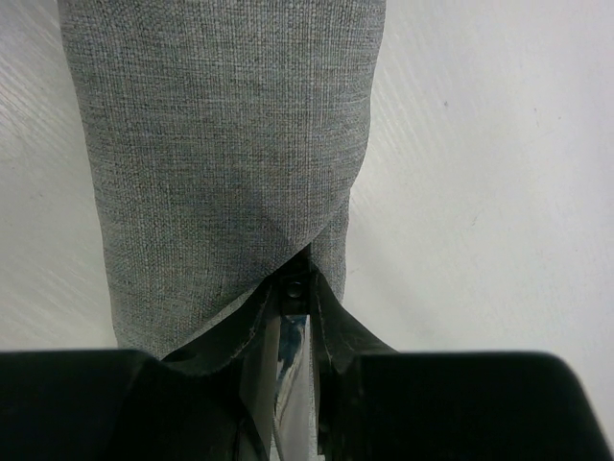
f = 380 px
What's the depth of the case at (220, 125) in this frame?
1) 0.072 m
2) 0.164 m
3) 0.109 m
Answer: 3) 0.109 m
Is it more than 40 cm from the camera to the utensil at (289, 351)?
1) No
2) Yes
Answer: 1) No
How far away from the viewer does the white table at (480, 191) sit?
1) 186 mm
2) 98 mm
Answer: 1) 186 mm
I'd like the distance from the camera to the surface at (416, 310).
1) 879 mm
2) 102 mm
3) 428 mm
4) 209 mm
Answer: 4) 209 mm
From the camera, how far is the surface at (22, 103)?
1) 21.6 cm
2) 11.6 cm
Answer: 2) 11.6 cm
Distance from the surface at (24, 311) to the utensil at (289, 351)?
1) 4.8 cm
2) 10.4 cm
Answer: 2) 10.4 cm
